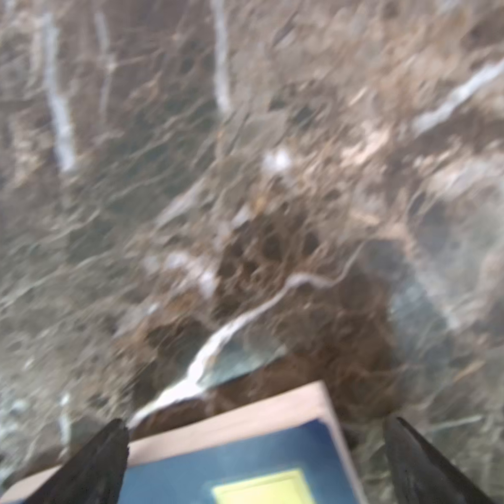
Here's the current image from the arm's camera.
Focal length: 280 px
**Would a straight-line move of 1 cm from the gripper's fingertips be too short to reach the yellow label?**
Yes.

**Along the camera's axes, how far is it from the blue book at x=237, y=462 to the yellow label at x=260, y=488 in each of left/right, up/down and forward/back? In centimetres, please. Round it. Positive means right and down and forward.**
+1, +1, +0

